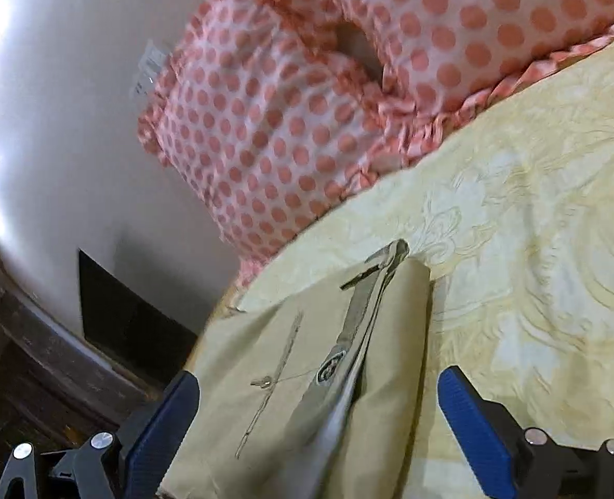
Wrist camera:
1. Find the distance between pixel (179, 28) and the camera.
From the lens, pixel (179, 28) is about 49.4 cm away.
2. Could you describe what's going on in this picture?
A gripper with two dark, blue-lined fingers is reaching toward a folded khaki garment with a zipper. The garment lies on pale yellow patterned fabric, with frilly polka-dot pillows behind it. The whole view is tilted, with a plain grey wall at the left.
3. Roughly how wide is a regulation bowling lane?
About 42 inches (1.07 m)
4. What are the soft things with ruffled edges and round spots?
Polka-dot pillows
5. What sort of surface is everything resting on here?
A bed
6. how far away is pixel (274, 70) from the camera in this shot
The photo places pixel (274, 70) at a depth of 42.9 cm.
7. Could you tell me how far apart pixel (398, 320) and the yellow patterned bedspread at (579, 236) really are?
The estimated distance from the yellow patterned bedspread at (579, 236) to pixel (398, 320) is 10.5 cm.
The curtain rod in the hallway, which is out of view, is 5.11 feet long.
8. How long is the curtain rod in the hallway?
5.11 feet
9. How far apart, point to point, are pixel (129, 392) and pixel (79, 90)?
The actual distance between pixel (129, 392) and pixel (79, 90) is close to 293.3 cm.
